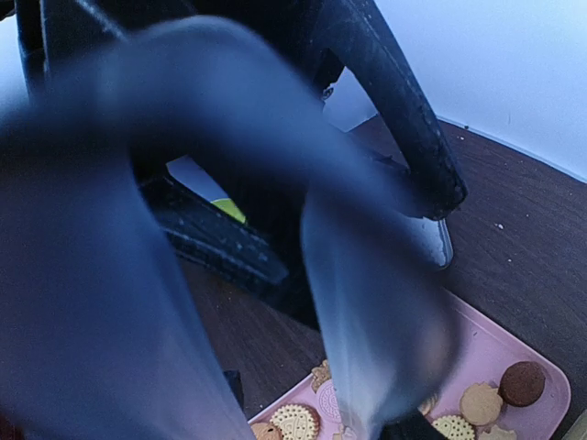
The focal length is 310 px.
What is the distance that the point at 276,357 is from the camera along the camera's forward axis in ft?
1.056

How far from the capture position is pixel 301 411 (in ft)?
0.860

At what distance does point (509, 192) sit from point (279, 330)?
0.369m

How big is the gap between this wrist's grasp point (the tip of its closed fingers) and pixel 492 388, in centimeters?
24.5

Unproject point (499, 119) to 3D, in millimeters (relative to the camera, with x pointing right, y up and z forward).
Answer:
(365, 177, 464)

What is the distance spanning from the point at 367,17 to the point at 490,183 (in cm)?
42.5

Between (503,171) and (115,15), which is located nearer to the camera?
(115,15)

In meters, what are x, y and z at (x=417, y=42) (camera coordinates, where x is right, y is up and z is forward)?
(0.235, 0.342, 0.514)

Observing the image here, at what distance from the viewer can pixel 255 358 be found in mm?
328

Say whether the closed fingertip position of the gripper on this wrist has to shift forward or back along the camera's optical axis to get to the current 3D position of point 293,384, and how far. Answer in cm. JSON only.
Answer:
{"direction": "forward", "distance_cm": 20.2}

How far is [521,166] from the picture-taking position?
404mm

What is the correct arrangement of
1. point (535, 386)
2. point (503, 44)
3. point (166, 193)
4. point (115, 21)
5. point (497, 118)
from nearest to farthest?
point (115, 21)
point (166, 193)
point (535, 386)
point (503, 44)
point (497, 118)

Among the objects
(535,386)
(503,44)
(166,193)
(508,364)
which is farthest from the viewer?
(503,44)

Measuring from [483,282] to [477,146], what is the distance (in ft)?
0.900

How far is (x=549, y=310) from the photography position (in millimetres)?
250

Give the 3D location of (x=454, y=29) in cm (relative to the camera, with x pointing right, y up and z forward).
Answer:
(27.3, 32.7, 42.7)

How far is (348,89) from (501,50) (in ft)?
1.103

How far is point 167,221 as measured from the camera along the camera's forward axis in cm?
6.6

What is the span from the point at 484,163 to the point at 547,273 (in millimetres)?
217

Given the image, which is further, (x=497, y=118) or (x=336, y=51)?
(x=497, y=118)

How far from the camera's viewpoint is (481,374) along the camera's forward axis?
0.235m

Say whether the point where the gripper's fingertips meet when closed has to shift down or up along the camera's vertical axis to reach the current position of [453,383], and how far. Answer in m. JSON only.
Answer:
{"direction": "down", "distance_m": 0.103}

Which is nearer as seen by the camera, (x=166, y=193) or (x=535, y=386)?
(x=166, y=193)

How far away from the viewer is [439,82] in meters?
0.534

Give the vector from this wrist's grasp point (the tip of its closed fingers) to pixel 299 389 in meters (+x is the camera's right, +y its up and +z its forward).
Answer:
(0.000, -0.118, 0.188)

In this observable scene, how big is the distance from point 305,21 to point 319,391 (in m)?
0.304

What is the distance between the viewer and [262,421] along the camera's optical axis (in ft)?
0.860
